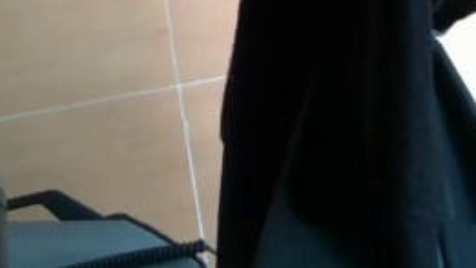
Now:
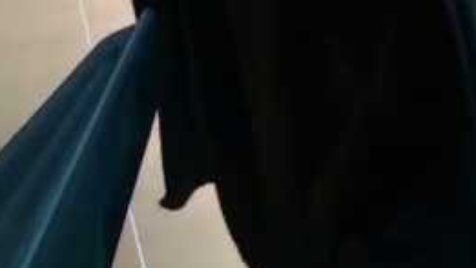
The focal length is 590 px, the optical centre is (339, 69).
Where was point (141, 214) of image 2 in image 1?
[206, 175]
